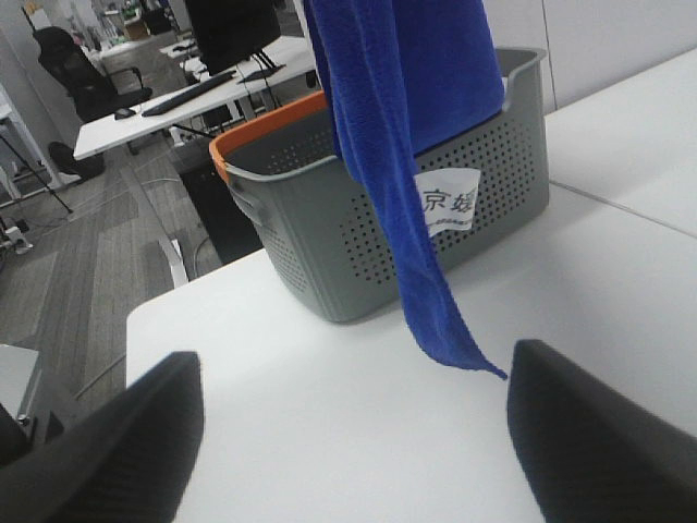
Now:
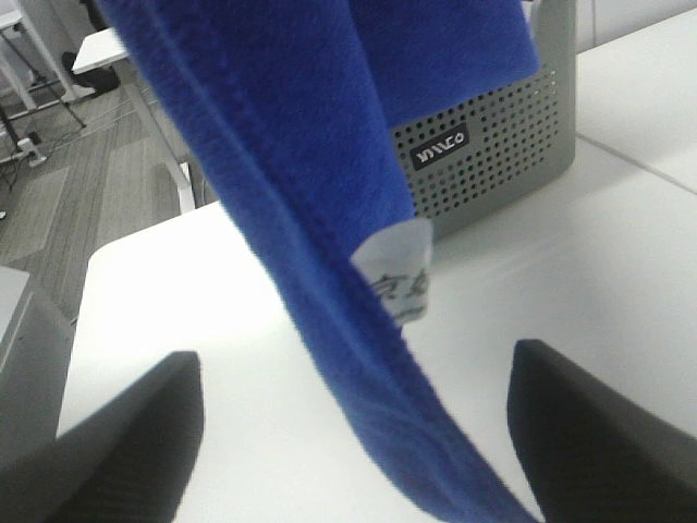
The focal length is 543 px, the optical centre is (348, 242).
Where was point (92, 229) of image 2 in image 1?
[84, 310]
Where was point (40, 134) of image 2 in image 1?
[27, 222]
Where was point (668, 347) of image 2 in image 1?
[644, 336]
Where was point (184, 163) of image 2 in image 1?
[175, 240]
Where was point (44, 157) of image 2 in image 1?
[31, 244]
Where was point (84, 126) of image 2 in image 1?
[71, 212]
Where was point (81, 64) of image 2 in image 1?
[82, 150]
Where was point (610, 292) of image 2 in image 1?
[593, 300]
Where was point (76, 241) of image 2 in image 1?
[70, 322]
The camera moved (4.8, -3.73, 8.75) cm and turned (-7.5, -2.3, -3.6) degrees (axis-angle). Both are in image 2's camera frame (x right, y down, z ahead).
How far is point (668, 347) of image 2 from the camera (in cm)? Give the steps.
Same point in image 1: (644, 336)
Lens distortion: small
Corrected for the turn = (644, 336) rotated by (7.5, 2.3, 3.6) degrees = (663, 284)
Parallax in y = 284 − 347 = -63 px
Pixels from centre = 284 − 242 = 42 px
Depth = (focal length × move down − pixels from centre × move ahead) / parallax = (543 × (-3.73) − 42 × 8.75) / (-63) = (-2025.39 − 367.5) / (-63) = -2392.89 / (-63) = 38.0 cm
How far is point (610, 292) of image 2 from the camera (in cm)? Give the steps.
Same point in image 1: (593, 300)
Lens distortion: small
Corrected for the turn = (593, 300) rotated by (7.5, 2.3, 3.6) degrees = (616, 245)
Parallax in y = 245 − 292 = -47 px
Pixels from centre = 245 − 242 = 3 px
Depth = (focal length × move down − pixels from centre × move ahead) / parallax = (543 × (-3.73) − 3 × 8.75) / (-47) = (-2025.39 − 26.25) / (-47) = -2051.64 / (-47) = 43.7 cm
